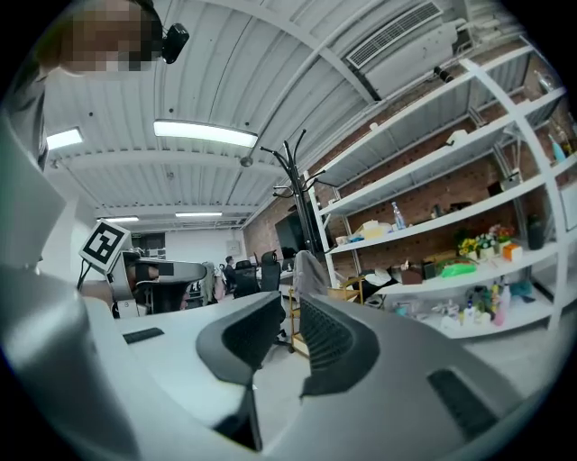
Q: Estimate the distance between the camera and the surface at [222, 157]. [meters] Return JSON.
A: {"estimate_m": 1.96}
Q: quick check: the surface at [324, 230] or the surface at [318, 116] closer to cam? Return JSON.
A: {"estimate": "surface at [324, 230]"}
Q: Let me know the depth of the surface at [334, 203]. [meters] Return JSON.
A: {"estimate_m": 1.29}
Q: I wonder if the surface at [354, 205] is further away from the camera than the surface at [272, 203]. Return JSON.
A: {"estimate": false}
Q: Range to the surface at [374, 159] (meters)? Return JSON.
A: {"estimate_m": 1.28}
